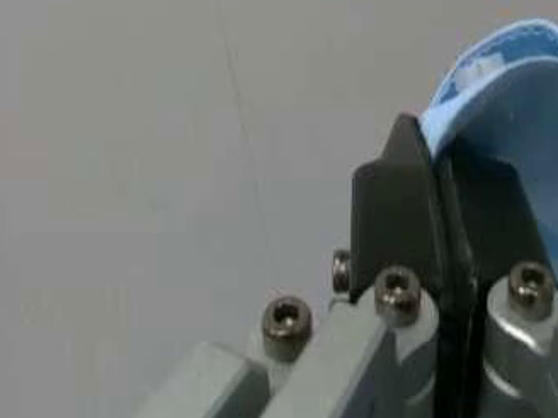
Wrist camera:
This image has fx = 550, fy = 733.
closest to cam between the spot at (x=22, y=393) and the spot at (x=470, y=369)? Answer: the spot at (x=470, y=369)
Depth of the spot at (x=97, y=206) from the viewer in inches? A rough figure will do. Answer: 23 in
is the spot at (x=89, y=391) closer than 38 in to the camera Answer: yes
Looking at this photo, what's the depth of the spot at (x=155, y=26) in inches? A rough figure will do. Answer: 22 in
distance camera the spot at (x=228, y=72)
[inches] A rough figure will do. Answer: 23 in
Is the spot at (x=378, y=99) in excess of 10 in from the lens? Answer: yes
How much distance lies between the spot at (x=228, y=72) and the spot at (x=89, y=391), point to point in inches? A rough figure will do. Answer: 11 in
